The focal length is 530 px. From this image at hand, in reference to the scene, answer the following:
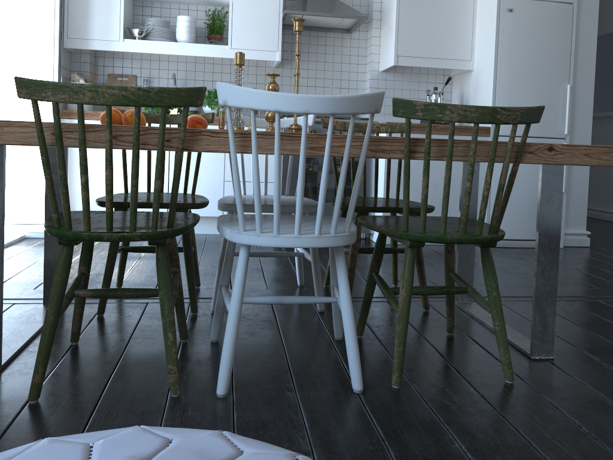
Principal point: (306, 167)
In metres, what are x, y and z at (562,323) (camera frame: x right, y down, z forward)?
(1.05, 0.64, 2.15)

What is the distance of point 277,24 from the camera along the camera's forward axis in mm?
4026

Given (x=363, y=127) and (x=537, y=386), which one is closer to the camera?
(x=537, y=386)

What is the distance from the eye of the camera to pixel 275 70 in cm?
442

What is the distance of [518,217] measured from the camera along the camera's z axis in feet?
12.7

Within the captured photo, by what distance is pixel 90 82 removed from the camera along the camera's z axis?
3947 millimetres

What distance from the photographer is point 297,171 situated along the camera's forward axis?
3815 mm

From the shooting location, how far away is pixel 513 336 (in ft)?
6.34

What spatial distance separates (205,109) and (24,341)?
2511mm

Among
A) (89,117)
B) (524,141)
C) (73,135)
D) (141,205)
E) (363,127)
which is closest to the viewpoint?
(73,135)

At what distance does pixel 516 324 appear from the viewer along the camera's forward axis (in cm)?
212

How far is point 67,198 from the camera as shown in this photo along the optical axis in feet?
4.43

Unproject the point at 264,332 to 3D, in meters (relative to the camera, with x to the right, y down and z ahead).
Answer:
(-0.15, 0.60, 1.92)

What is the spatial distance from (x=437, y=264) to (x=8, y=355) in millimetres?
2334

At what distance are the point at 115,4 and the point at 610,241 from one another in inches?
171

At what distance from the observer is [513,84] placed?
3814mm

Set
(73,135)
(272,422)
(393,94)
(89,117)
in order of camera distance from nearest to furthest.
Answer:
(272,422)
(73,135)
(89,117)
(393,94)

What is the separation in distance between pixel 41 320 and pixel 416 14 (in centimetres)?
327

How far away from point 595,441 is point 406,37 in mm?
3219

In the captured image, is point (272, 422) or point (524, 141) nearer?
point (272, 422)

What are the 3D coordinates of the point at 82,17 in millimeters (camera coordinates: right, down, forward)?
(-1620, -1087, 3820)

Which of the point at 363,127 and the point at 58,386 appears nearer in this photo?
the point at 58,386

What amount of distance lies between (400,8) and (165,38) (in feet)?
5.91
